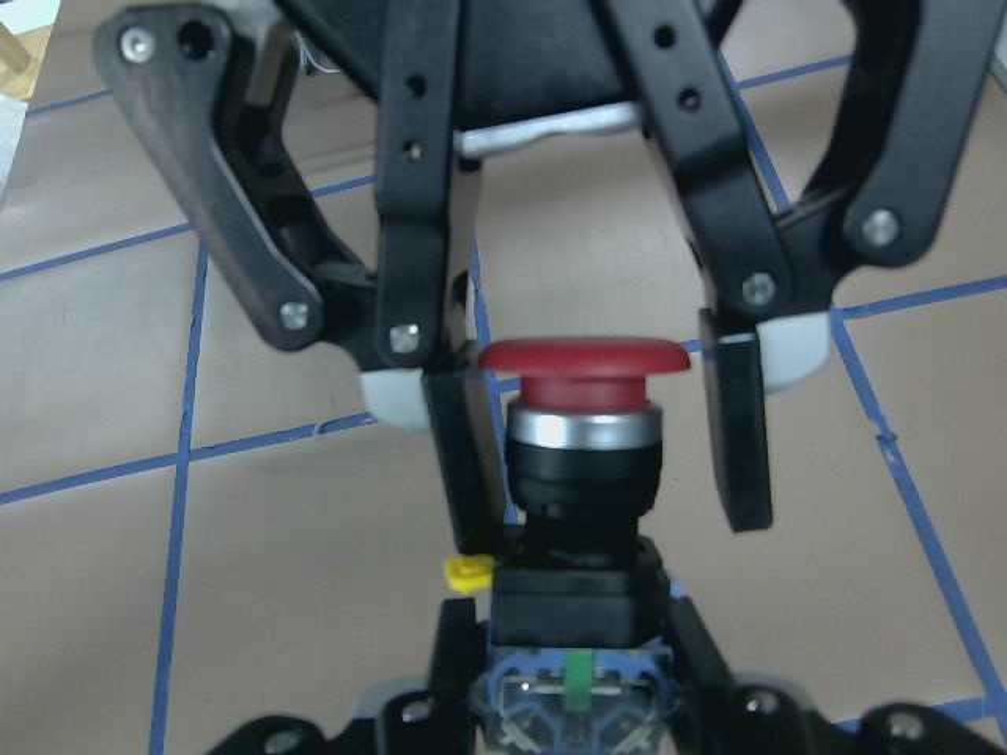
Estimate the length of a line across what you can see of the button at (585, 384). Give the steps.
Physical span ≈ 1.3 cm
Opposite edges: (585, 337), (585, 412)
Span in the image = 412 - 337 = 75 px
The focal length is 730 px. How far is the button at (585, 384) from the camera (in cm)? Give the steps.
Depth = focal length × physical span / span in the image = 730 × 1.3 / 75 = 12.7 cm
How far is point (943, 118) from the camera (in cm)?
10.1
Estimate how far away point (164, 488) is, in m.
0.54
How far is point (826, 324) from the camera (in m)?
0.12
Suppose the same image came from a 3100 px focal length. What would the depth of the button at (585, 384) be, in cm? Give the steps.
Depth = focal length × physical span / span in the image = 3100 × 1.3 / 75 = 53.7 cm
